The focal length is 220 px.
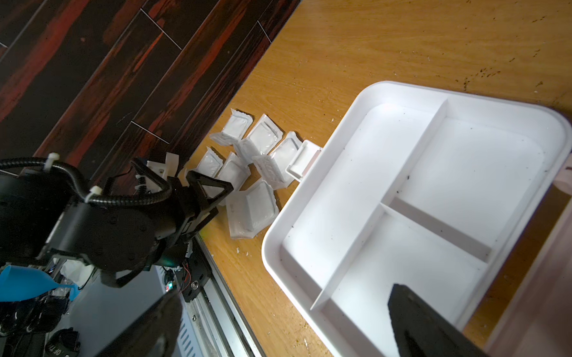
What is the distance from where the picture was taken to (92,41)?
480 millimetres

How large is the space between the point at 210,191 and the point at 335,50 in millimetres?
399

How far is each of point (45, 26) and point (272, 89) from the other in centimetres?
48.2

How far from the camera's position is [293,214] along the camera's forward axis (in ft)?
0.799

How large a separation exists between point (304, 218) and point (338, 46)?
41.7cm

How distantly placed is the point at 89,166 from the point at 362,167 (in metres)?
0.699

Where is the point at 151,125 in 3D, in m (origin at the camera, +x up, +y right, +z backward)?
(0.145, -0.392, -0.624)

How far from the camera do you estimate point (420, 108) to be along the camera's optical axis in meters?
0.207

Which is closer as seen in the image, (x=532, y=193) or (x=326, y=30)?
(x=532, y=193)

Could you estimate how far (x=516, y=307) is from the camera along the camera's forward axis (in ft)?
0.427

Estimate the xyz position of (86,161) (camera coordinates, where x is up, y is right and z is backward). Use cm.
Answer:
(4.2, -52.8, -56.4)

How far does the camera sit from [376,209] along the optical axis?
18.6cm

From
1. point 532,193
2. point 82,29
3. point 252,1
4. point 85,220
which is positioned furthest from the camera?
point 252,1

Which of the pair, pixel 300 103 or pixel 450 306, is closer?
pixel 450 306

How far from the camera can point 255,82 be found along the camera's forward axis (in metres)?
0.613

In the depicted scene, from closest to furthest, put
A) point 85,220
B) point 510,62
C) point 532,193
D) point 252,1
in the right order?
point 532,193 → point 85,220 → point 510,62 → point 252,1

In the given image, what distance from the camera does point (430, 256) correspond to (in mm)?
164

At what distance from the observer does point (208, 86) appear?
676 millimetres

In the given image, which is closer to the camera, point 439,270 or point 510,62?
point 439,270

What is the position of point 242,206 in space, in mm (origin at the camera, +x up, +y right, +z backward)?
(-51, -86, -432)

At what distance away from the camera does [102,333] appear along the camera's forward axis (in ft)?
1.713

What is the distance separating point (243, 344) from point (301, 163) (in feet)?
0.909

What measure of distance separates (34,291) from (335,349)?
92.9cm
